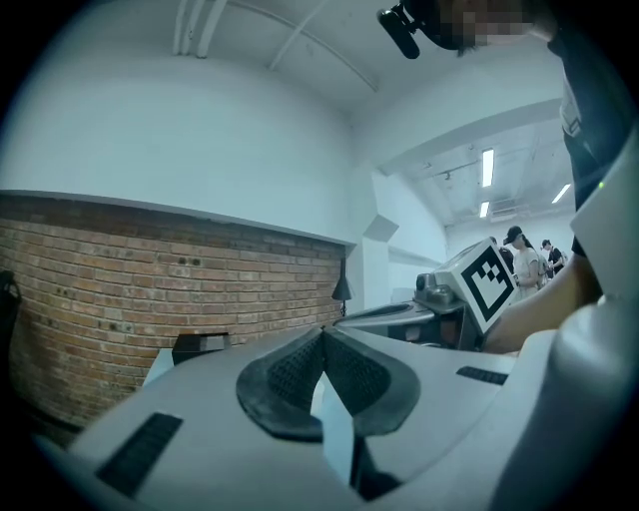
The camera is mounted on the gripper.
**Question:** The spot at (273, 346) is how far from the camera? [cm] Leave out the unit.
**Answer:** 7.0

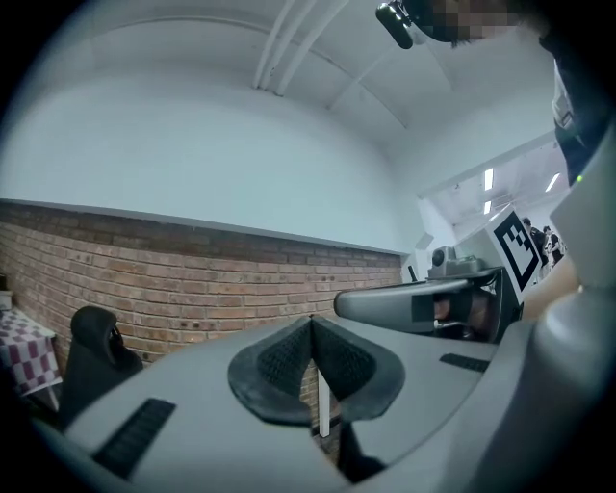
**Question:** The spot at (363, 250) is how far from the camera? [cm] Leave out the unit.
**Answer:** 121.0

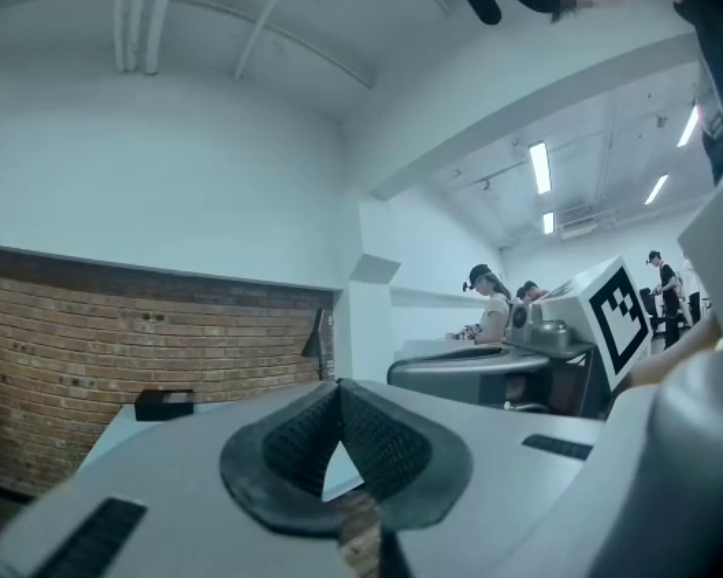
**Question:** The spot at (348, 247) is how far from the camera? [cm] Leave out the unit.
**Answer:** 137.9

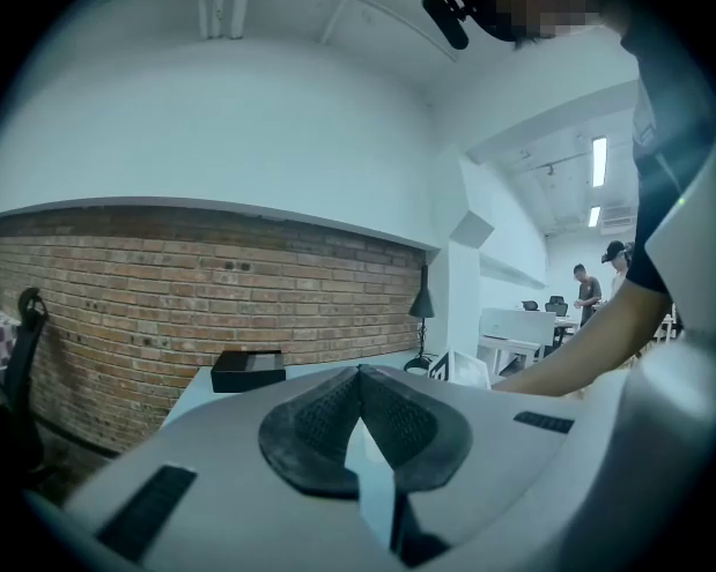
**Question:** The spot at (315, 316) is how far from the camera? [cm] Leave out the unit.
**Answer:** 80.5

